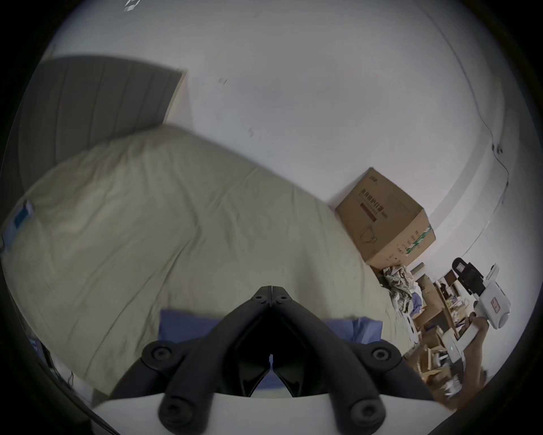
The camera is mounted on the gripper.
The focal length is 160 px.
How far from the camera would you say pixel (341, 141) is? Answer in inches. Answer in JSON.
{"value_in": 39.8}
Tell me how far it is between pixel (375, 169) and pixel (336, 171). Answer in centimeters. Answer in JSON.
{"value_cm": 38.9}
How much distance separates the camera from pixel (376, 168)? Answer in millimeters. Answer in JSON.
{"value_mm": 1136}
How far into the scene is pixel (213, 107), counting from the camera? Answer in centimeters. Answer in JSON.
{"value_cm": 82.9}
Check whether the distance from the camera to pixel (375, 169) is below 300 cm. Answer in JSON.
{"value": true}
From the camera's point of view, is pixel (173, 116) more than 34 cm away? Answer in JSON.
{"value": true}
